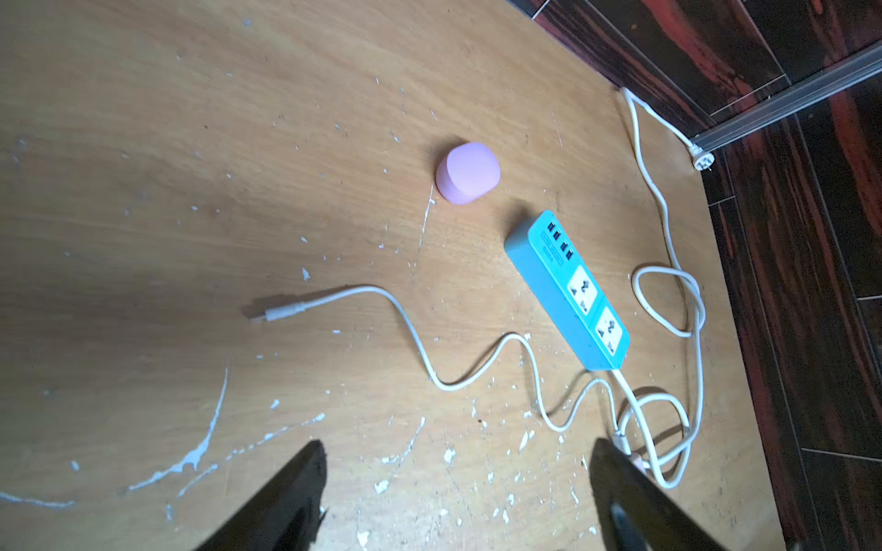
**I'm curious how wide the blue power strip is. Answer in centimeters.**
5.7

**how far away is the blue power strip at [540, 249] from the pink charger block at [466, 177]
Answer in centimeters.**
8.7

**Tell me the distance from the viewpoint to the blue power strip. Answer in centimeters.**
27.3

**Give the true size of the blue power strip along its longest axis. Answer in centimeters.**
15.8

